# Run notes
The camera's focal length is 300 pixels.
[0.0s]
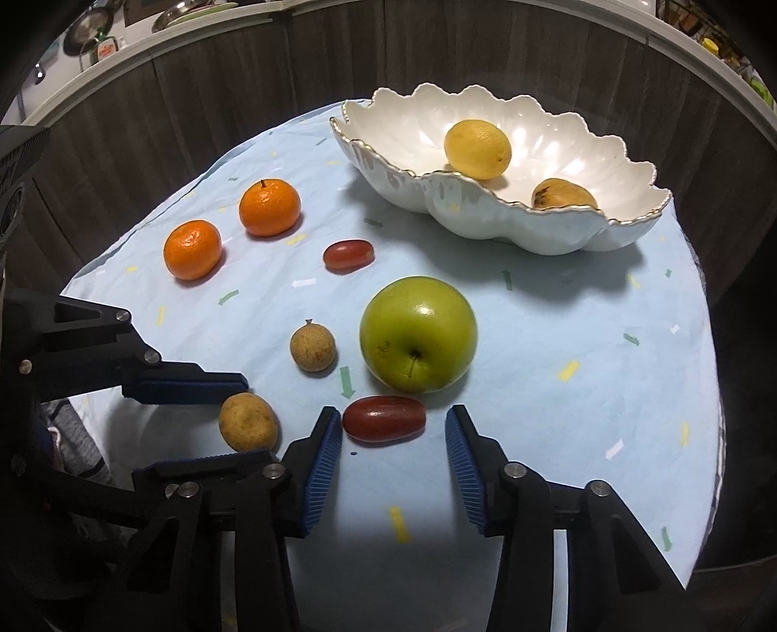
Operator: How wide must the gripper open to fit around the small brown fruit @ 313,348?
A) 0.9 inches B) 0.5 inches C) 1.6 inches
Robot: A
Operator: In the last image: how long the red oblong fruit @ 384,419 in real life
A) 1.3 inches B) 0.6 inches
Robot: A
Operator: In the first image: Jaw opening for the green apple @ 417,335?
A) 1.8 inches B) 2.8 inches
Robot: A
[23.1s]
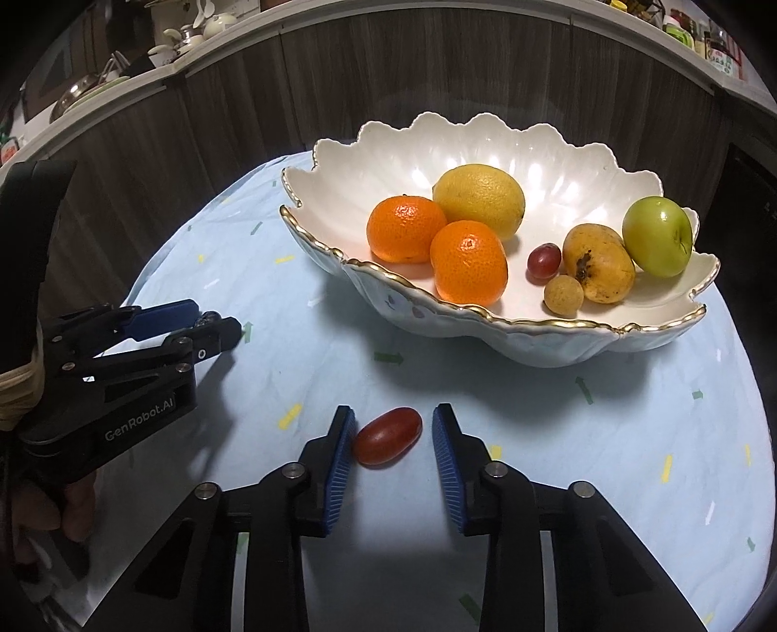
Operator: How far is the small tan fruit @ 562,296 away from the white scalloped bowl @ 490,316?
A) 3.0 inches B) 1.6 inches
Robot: A
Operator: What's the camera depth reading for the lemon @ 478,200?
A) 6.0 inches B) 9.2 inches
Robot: A
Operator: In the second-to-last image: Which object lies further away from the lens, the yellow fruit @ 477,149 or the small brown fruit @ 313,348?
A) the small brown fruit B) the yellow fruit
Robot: B
